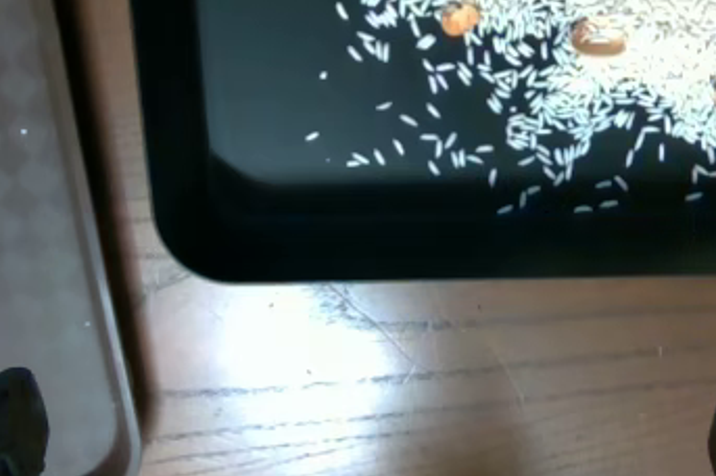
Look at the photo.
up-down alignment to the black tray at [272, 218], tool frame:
down by 4.9 centimetres
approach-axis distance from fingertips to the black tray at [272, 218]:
16.1 centimetres
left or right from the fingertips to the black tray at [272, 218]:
left
